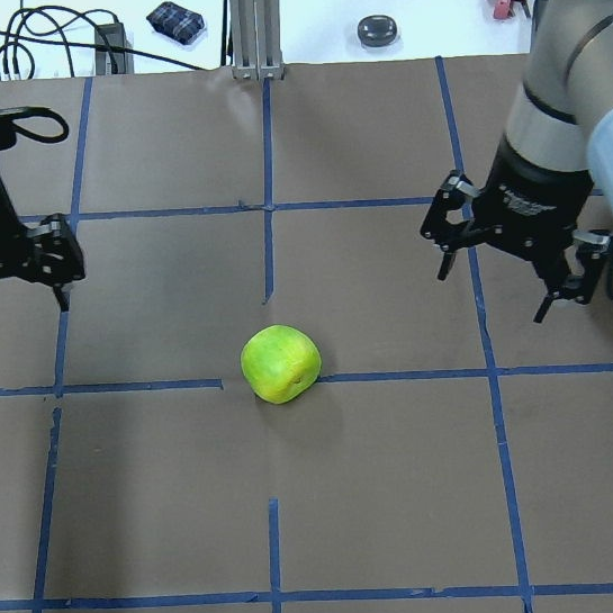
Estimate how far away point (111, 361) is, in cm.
90.7
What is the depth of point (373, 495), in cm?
82.5
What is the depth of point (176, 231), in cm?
98.2
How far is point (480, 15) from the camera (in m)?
1.209
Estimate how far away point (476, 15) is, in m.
1.209
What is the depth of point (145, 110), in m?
1.055
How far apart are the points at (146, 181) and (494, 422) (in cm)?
52.6
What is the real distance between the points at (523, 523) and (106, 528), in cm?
43.2
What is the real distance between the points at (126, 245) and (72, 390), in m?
0.202
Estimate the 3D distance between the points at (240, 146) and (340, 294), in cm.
26.1
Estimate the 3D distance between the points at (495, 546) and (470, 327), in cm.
25.1
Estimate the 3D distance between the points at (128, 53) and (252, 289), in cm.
50.7
